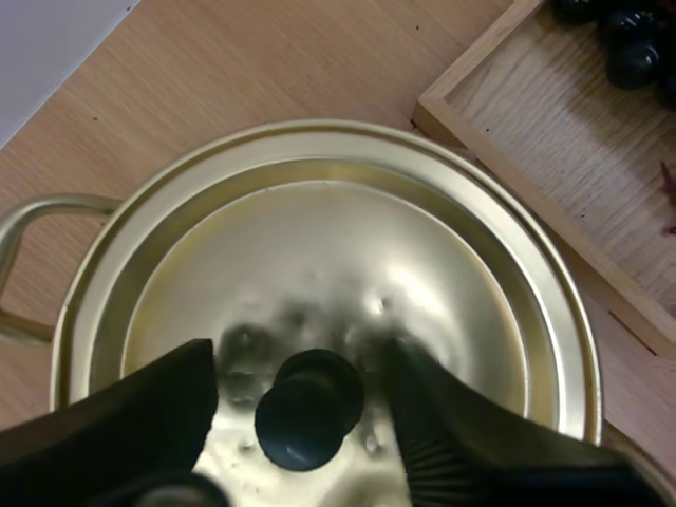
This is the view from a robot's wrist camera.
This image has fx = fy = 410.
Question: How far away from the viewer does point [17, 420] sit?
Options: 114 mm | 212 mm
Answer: 212 mm

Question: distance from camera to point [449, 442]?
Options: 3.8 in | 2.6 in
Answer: 2.6 in

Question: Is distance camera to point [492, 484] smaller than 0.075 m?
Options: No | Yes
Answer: Yes

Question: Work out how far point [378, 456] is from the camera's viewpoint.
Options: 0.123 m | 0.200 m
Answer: 0.123 m

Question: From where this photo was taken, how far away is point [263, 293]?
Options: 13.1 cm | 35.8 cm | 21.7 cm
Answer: 13.1 cm

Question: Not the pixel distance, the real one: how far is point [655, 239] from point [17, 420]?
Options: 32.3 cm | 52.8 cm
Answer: 32.3 cm

